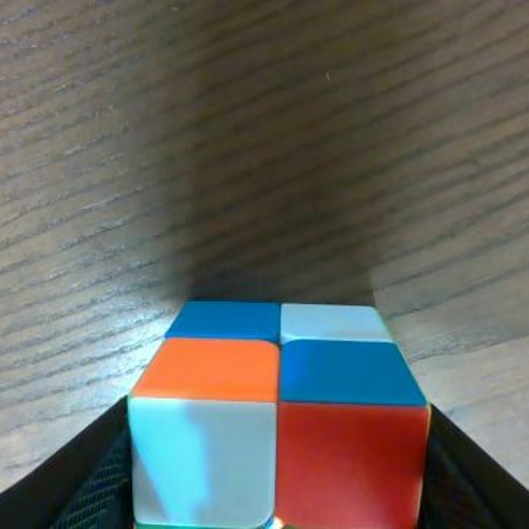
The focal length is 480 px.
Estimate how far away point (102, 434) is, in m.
0.07
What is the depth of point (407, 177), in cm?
11.6
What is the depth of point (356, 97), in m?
0.11
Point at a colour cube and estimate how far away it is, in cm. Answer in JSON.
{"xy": [281, 409], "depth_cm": 7.4}
